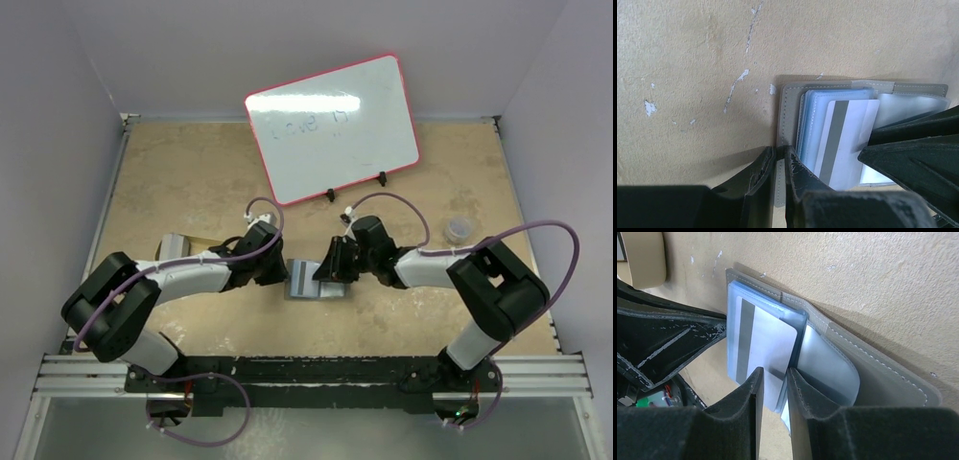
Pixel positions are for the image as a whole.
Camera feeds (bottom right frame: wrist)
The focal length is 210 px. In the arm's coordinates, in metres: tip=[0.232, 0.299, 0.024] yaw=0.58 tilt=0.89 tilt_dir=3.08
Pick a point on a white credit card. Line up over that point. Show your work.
White credit card: pixel (762, 336)
Going straight down, the gripper lands at: (774, 370)
Error right in the image ≈ -0.011 m
Error up in the image ≈ 0.024 m
Image right, in the arm's axes = (cos(yaw), sin(yaw)) = (cos(0.58), sin(0.58)) = (0.836, 0.548)
Image up, in the arm's axes = (-sin(yaw), cos(yaw)) = (-0.548, 0.836)
Move = error right · image right + error up · image up = -0.011 · (0.836, 0.548) + 0.024 · (-0.548, 0.836) = (-0.022, 0.014) m
Target = tip + move = (0.232, 0.299) + (-0.022, 0.014) = (0.210, 0.313) m
Length of the move = √((-0.022)² + 0.014²) = 0.026 m
Lined up already (within 0.02 m)? 0.026 ≥ 0.02, so no
